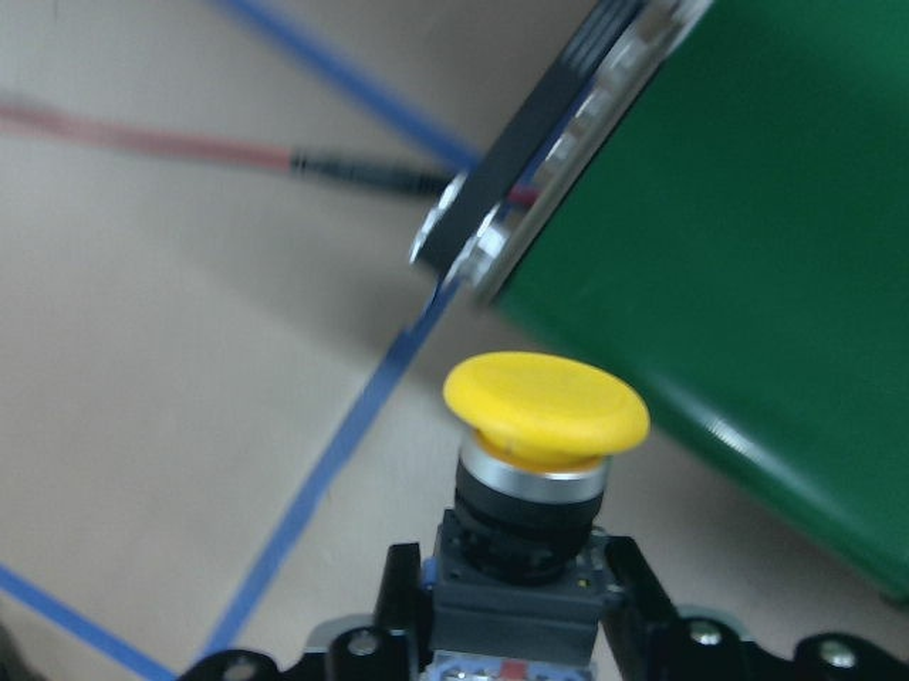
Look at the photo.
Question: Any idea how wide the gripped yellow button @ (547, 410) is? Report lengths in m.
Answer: 0.040 metres

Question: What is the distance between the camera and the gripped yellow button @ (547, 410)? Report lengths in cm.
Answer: 12.8 centimetres

